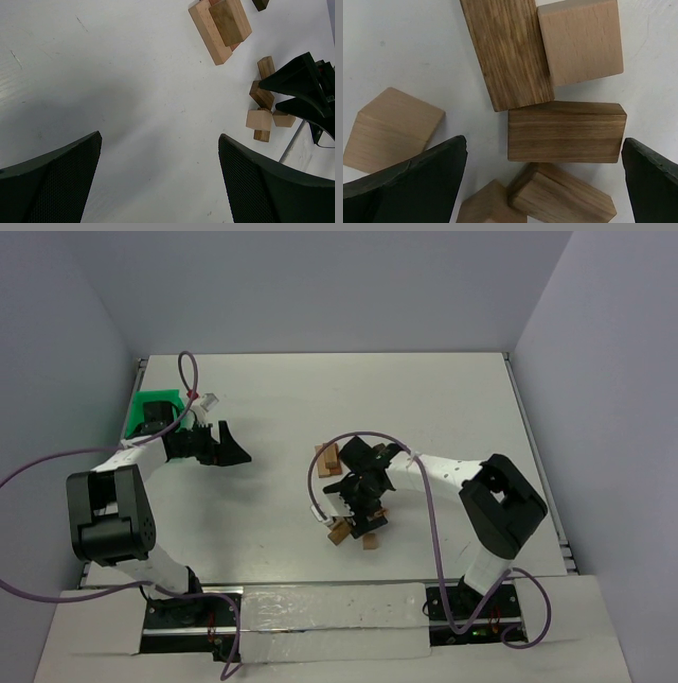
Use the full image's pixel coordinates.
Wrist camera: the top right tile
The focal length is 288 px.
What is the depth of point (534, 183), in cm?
15.7
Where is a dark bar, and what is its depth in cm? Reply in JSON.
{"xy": [504, 37], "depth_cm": 12.2}
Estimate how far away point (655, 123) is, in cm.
16.3
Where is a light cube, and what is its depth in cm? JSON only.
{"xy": [580, 37], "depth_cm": 11.0}
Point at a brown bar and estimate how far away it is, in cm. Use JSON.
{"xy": [566, 133], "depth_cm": 14.5}
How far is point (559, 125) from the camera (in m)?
0.142
